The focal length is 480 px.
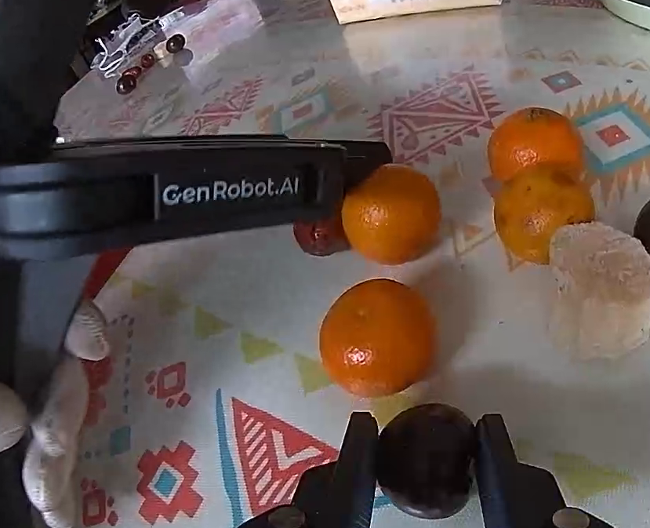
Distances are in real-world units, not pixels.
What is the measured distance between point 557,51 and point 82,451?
1.068ft

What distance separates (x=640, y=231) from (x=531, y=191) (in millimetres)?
37

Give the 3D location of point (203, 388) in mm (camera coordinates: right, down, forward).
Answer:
(-48, 46, 177)

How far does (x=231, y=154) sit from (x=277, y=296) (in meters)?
0.096

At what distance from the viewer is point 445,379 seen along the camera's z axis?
13.9 centimetres

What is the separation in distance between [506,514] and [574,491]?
0.046 meters

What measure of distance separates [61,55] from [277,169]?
60mm

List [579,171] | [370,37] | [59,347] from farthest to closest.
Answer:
[370,37], [579,171], [59,347]

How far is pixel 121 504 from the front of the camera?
0.516 ft

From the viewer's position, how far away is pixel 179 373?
18.8cm

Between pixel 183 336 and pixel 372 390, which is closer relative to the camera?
pixel 372 390

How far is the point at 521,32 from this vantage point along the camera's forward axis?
0.273m

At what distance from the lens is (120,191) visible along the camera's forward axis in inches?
3.51

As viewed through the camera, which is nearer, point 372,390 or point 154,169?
point 154,169

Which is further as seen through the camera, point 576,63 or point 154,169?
point 576,63

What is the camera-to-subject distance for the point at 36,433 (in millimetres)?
123

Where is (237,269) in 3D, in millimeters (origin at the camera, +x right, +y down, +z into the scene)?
(-40, 2, 215)

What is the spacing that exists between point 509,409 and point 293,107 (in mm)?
241

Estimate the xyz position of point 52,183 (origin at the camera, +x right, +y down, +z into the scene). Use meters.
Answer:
(-0.054, -0.016, 0.082)

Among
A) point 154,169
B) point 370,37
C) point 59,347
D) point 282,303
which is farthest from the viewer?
point 370,37

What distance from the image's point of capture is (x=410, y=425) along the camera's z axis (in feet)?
0.347

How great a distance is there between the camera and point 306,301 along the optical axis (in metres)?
0.185

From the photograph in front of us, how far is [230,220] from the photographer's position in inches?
4.28
